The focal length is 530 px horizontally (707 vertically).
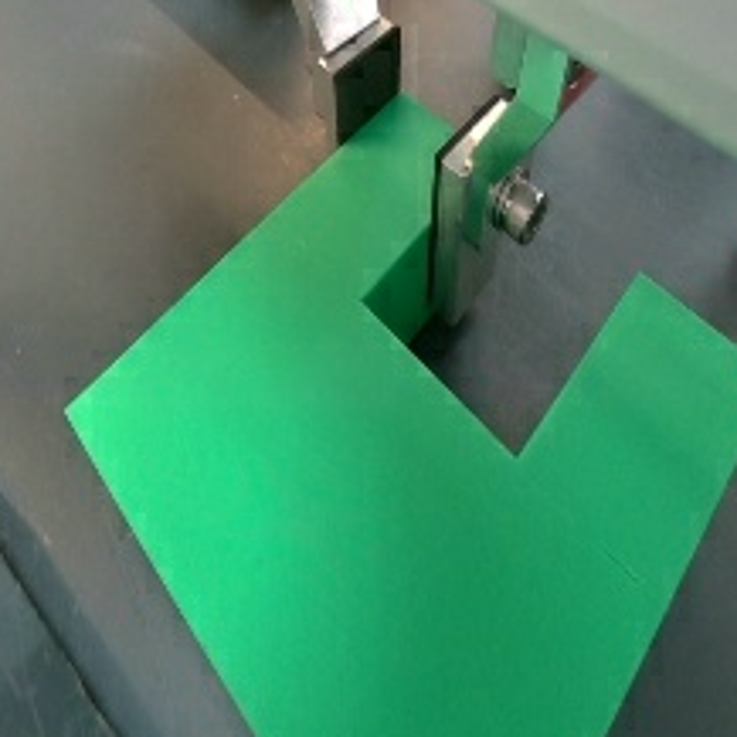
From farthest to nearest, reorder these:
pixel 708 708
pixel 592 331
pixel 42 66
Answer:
pixel 42 66, pixel 592 331, pixel 708 708

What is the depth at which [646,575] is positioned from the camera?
3.75 inches

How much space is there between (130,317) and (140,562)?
5.4 centimetres

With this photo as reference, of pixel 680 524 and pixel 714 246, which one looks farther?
pixel 714 246

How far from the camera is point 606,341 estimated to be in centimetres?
11.5

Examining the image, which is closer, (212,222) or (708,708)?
(708,708)

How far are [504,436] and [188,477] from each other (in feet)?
0.259

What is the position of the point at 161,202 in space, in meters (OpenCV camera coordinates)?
(-0.066, -0.040, 0.168)

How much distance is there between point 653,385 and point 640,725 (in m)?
0.056

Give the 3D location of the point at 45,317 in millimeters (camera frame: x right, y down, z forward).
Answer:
(-92, -11, 153)

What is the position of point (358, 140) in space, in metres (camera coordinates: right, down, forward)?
(-0.003, -0.047, 0.145)

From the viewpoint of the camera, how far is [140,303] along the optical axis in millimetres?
154

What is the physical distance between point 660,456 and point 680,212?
0.092 metres

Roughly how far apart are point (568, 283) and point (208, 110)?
0.419 ft

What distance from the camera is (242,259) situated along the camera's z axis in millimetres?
130

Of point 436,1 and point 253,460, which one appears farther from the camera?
point 436,1

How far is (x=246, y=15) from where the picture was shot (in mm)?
202

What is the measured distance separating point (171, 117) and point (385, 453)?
0.424 feet

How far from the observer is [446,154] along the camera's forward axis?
0.387 ft

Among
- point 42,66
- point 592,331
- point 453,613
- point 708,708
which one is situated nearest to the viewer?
point 453,613

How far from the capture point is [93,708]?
4.25 inches

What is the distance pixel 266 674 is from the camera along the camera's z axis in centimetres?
9.2

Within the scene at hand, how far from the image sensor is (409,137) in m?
0.145
